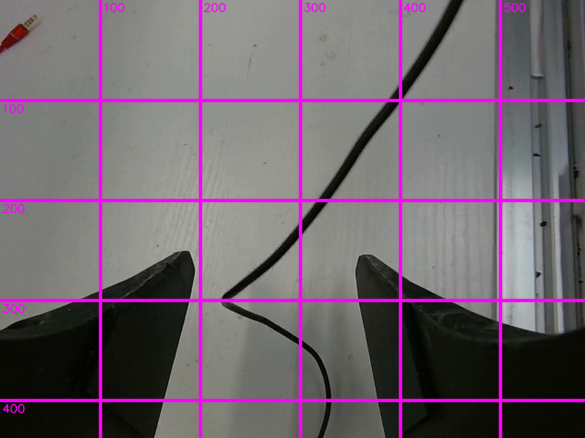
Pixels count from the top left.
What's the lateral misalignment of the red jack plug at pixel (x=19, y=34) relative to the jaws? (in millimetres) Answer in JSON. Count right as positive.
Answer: {"right_mm": -221}
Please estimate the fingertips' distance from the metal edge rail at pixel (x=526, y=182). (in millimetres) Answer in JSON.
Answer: {"value_mm": 148}
